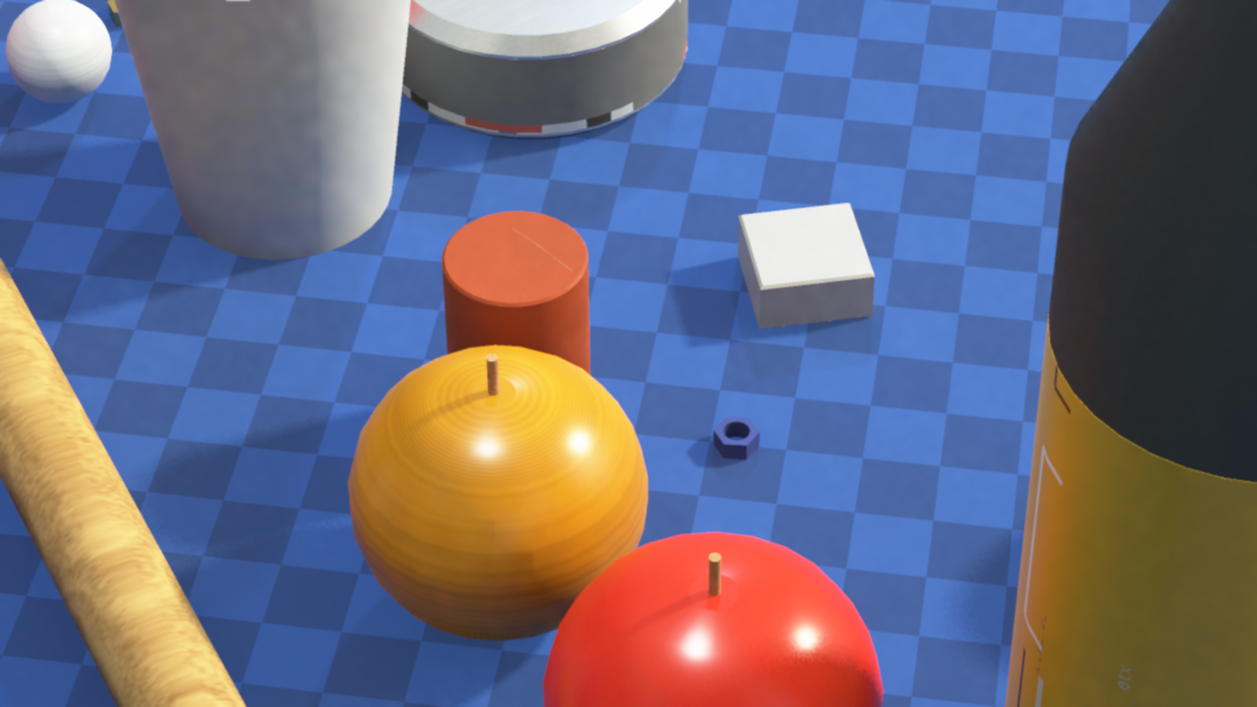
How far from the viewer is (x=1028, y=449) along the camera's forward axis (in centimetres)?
77.3

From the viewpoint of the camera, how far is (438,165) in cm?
85.5

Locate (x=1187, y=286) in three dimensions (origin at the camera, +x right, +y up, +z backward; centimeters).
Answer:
(9.3, 1.1, -53.0)

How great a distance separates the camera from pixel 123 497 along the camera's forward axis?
732 millimetres

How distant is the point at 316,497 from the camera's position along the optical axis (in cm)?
76.2

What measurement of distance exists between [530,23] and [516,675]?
0.201 metres

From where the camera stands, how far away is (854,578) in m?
0.741

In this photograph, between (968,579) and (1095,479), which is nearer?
(1095,479)

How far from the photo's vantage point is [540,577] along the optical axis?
27.25 inches

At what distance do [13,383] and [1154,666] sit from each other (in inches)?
11.74

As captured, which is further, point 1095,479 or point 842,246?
point 842,246

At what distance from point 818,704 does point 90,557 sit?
0.576 ft

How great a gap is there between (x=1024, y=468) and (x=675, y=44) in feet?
0.560

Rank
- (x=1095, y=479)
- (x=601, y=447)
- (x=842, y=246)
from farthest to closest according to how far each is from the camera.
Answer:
(x=842, y=246) → (x=601, y=447) → (x=1095, y=479)

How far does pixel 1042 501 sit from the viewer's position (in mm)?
596

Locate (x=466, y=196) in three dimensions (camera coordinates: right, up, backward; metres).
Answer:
(-0.043, 0.041, -0.845)

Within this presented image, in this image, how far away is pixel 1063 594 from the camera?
0.597 m
